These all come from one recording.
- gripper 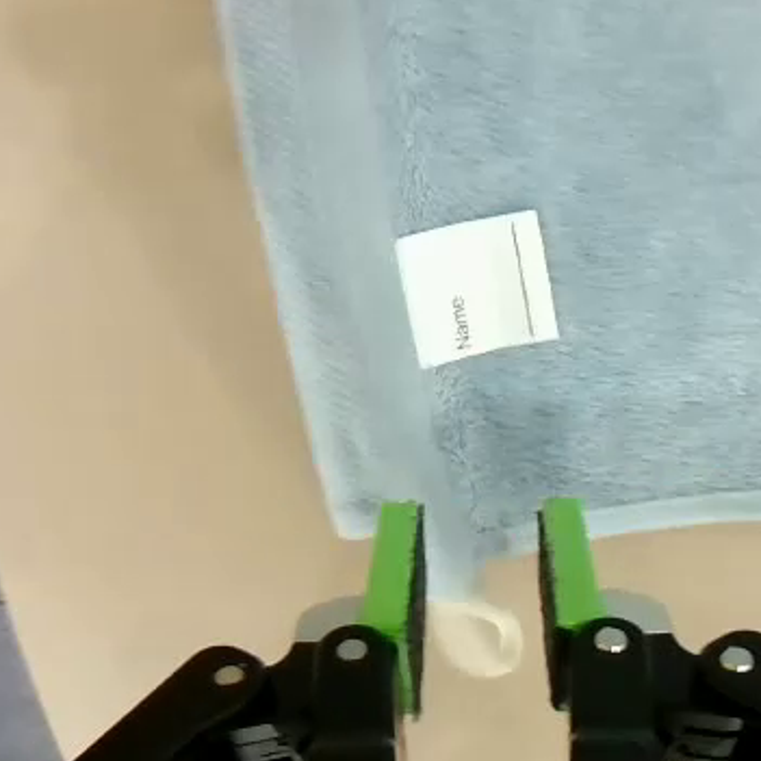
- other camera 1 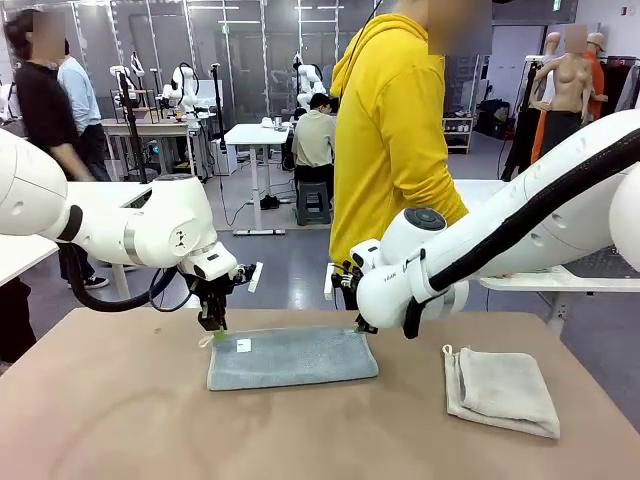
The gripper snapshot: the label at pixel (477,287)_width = 4 cm
